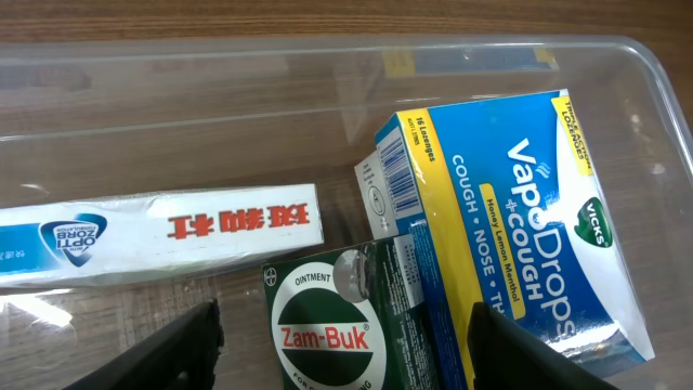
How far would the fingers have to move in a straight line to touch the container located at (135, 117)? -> About 14 centimeters from the container located at (135, 117).
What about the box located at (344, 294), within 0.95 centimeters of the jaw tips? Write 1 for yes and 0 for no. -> 0
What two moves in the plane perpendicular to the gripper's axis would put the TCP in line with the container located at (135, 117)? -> Go 10 centimeters to the left and 3 centimeters up.
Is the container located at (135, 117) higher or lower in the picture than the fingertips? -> The container located at (135, 117) is higher in the picture.
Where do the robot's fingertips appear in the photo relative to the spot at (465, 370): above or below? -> The robot's fingertips appear above the spot at (465, 370) in the photo.
